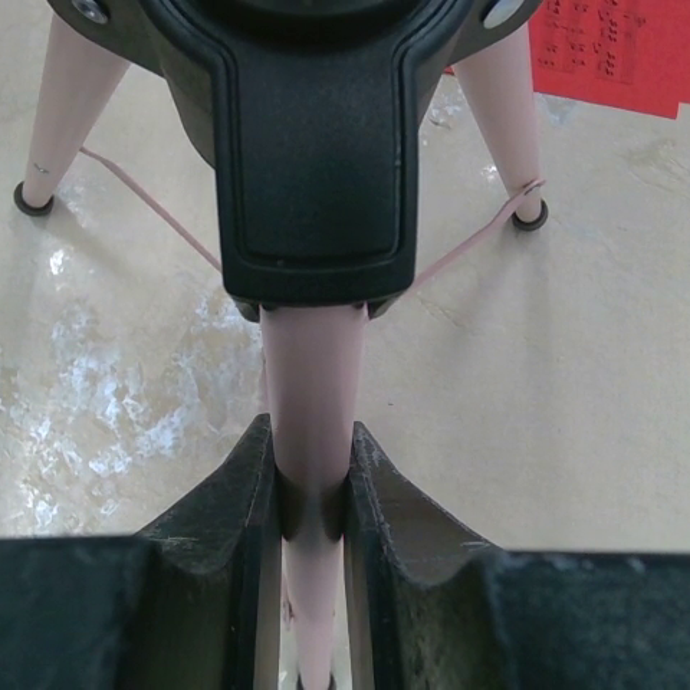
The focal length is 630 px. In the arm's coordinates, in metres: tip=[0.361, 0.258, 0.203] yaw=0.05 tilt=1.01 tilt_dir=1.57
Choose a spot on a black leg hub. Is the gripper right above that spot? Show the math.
Black leg hub: pixel (316, 144)
Spot straight below the gripper: (281, 470)
Gap right in the picture ≈ -0.006 m (as if seen from straight overhead; perspective puts the point's pixel right of the landing spot)
Gap up in the picture ≈ 0.038 m
Picture right, in the arm's axes = (cos(yaw), sin(yaw)) = (cos(0.05), sin(0.05)) = (0.999, 0.050)
Picture up, in the arm's axes = (-sin(yaw), cos(yaw)) = (-0.050, 0.999)
Move = gap right × picture right + gap up × picture up = -0.006 × (0.999, 0.050) + 0.038 × (-0.050, 0.999) = (-0.008, 0.038) m
Target = tip + move = (0.361, 0.258) + (-0.008, 0.038) = (0.353, 0.296) m
Distance to move = √((-0.008)² + 0.038²) = 0.039 m
Lined up (within 0.02 m)? 0.039 ≥ 0.02, so no
